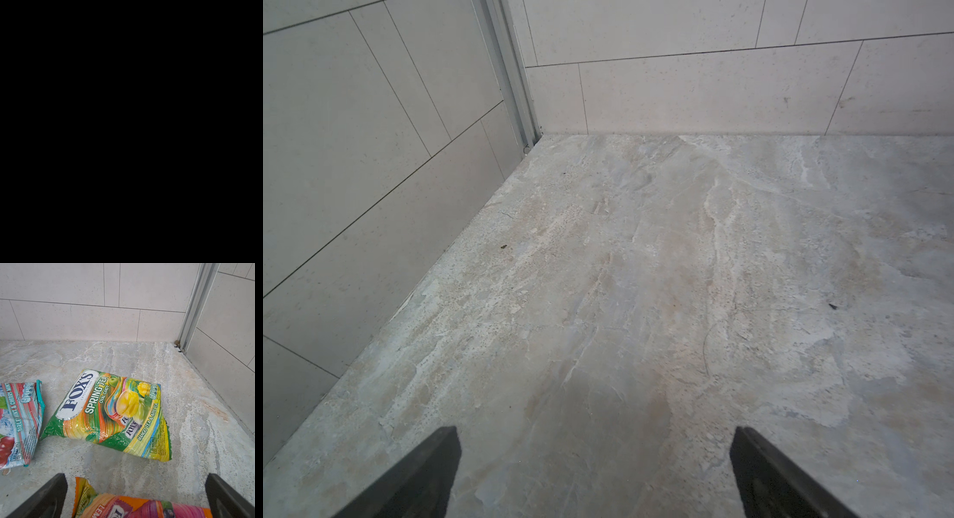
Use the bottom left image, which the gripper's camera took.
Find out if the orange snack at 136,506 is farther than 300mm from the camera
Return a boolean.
False

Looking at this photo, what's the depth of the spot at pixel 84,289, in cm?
36.2cm.

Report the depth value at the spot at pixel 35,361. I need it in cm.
31.4cm.

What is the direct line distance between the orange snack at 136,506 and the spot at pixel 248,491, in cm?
14.8cm.

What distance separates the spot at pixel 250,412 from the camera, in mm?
275mm.

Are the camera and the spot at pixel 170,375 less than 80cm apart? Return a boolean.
True

